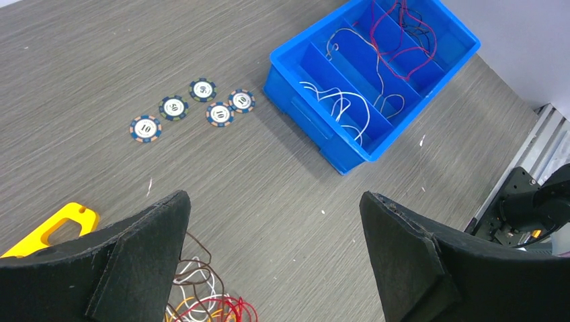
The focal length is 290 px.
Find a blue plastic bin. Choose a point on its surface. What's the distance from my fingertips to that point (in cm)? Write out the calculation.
Where the fingertips would meet: at (278, 197), depth ~ 14.9 cm
Blue plastic bin: at (300, 56), depth ~ 45.9 cm
Ahead = object depth - fingertip depth = 45.9 - 14.9 = 31.0 cm
Right of the fingertips ~ 2.7 cm
Down from the fingertips ~ -18.5 cm
Straight-line distance = sqrt(ahead**2 + right**2 + down**2) = sqrt(31.0**2 + 2.7**2 + (-18.5)**2) = 36.2 cm
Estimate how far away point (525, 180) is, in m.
0.534
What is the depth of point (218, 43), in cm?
46.8
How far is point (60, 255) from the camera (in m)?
0.069
